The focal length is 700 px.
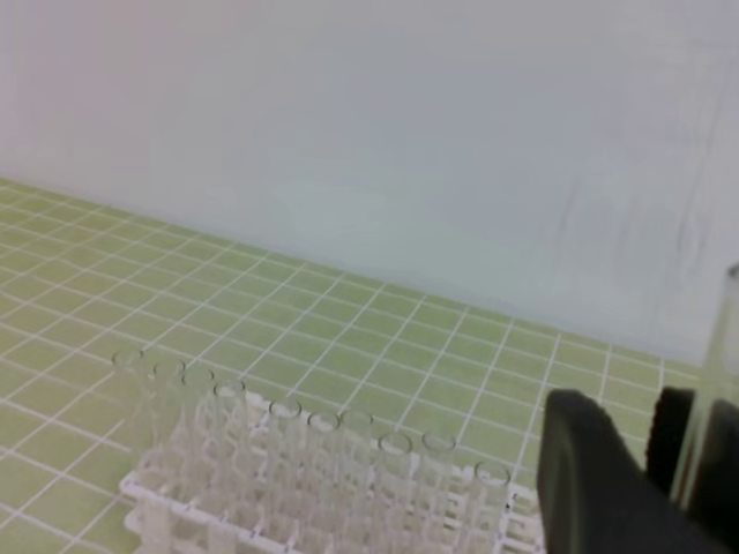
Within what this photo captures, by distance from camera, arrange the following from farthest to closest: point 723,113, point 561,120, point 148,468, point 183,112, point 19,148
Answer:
point 19,148
point 183,112
point 561,120
point 723,113
point 148,468

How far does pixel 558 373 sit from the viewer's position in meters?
0.652

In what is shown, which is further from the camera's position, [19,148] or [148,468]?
[19,148]

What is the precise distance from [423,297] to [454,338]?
8.3cm

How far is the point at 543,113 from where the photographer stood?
0.634m

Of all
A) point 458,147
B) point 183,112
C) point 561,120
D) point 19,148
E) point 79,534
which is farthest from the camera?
point 19,148

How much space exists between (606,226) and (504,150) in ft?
0.392

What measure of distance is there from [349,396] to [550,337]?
0.770ft

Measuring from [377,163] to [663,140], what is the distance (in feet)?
0.878

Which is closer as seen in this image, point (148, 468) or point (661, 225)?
point (148, 468)

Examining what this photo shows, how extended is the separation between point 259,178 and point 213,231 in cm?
10.3

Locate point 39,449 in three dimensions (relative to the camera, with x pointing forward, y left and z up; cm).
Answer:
(50.6, 22.7, -10.9)

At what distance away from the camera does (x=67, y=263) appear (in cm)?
75.1

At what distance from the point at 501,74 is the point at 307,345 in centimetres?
30.2

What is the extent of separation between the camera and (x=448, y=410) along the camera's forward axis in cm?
58.7

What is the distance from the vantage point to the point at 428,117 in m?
0.677

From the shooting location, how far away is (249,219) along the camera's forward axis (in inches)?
32.29

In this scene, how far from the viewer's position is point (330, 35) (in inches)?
26.61

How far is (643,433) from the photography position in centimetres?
58.5

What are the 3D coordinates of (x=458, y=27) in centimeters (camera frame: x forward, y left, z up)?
(62.6, -9.0, 23.9)

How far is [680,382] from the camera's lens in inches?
25.81

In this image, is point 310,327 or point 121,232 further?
point 121,232

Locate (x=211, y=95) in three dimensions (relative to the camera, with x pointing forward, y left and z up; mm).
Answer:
(761, 157, 217)
